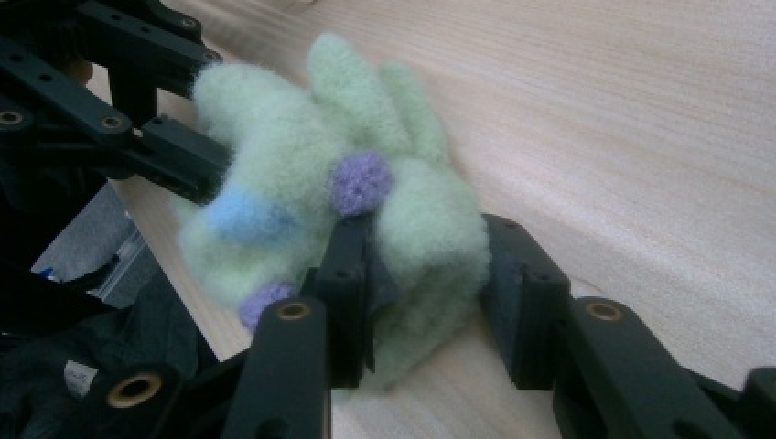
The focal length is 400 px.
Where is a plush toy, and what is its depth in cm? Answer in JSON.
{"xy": [337, 145], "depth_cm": 9.3}
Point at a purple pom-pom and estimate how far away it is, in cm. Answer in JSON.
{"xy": [363, 178], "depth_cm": 8.9}
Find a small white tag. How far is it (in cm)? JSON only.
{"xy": [79, 374], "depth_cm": 29.3}
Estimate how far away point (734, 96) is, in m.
0.102
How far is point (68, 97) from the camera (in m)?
0.113
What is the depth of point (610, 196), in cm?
10.7
